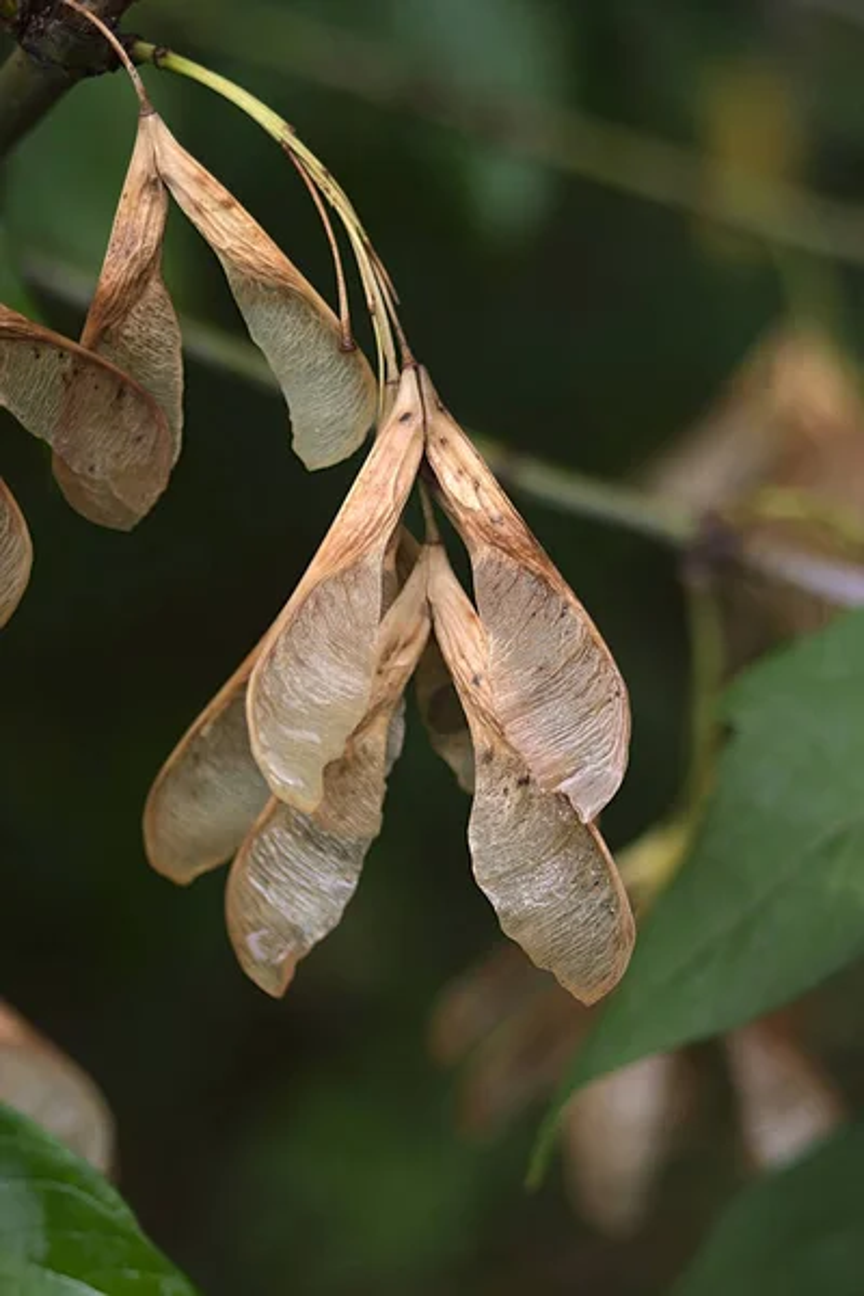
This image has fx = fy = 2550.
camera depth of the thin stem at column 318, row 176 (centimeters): 18
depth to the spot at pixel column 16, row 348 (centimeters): 17
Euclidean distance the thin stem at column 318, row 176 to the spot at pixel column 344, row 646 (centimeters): 3
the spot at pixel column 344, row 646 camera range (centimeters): 17
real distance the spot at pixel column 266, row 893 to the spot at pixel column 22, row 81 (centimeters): 6
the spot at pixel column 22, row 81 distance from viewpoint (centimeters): 19
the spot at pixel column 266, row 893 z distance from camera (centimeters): 18
